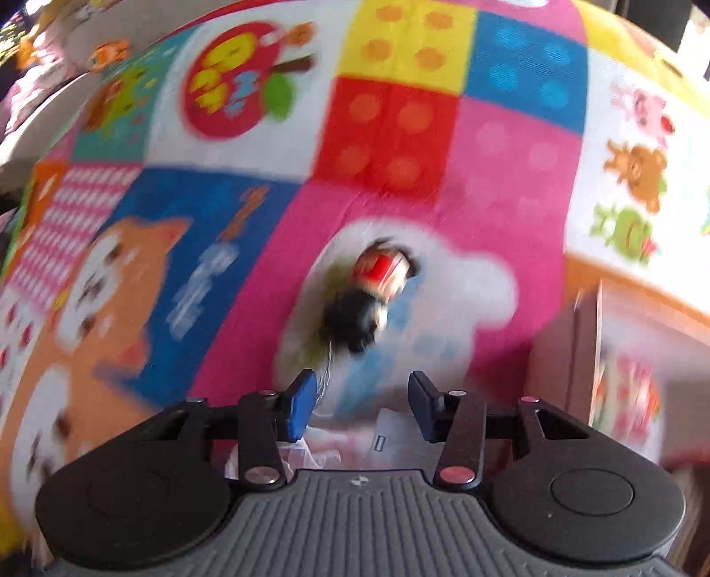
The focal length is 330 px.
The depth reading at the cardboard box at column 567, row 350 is 13 cm.
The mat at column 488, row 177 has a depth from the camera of 21 cm.
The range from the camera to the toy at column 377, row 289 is 17 cm.
